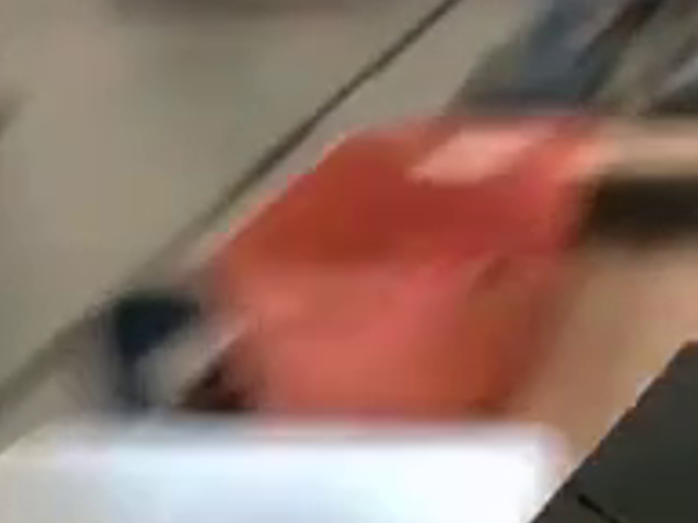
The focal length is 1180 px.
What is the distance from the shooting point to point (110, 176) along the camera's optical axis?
359.7 centimetres

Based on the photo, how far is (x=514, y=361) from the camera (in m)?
0.557

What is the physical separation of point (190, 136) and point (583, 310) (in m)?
3.232

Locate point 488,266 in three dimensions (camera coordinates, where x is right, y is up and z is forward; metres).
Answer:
(0.061, -0.002, 0.515)

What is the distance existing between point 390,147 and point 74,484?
0.319m

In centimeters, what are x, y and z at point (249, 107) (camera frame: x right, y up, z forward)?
(-30.0, 49.8, 394.1)

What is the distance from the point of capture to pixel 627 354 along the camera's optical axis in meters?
0.578

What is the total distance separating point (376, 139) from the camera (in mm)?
704

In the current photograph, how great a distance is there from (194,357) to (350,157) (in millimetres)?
143

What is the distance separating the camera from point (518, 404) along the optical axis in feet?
1.829

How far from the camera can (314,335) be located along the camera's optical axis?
0.539 m

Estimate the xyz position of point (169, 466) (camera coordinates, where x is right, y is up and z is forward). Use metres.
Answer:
(-0.057, -0.069, 0.429)

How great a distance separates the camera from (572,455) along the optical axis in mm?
511

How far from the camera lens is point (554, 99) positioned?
1.748 metres

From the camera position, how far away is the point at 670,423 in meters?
0.082
